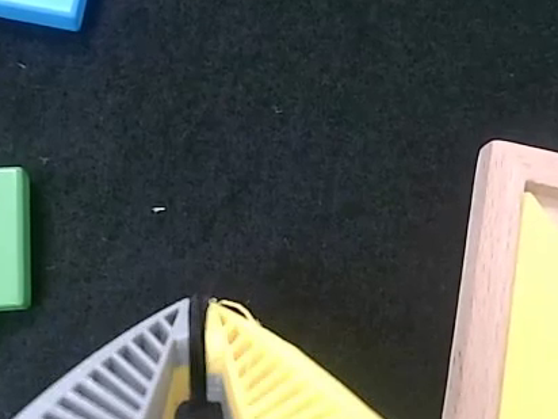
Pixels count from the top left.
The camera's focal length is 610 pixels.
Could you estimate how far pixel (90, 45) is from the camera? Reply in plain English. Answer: It's 171 millimeters away.
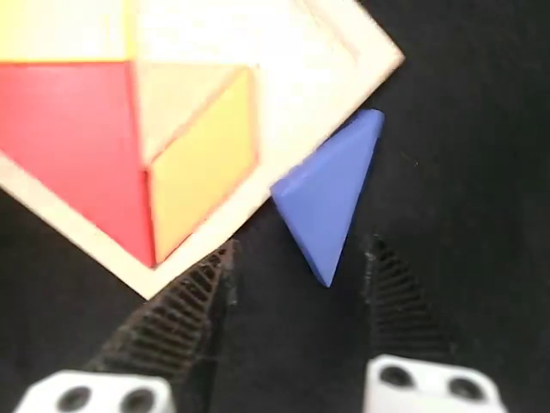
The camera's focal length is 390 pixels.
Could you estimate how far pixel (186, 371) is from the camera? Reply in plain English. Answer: It's 81 millimeters away.
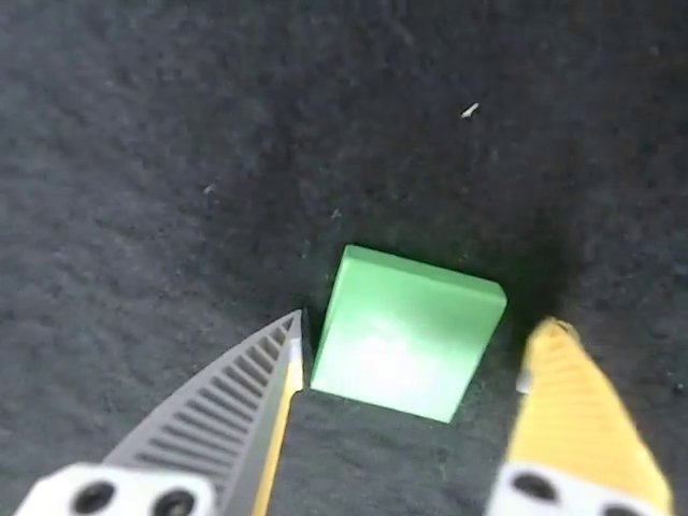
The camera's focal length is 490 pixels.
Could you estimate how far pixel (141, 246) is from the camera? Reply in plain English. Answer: It's 122 millimeters away.
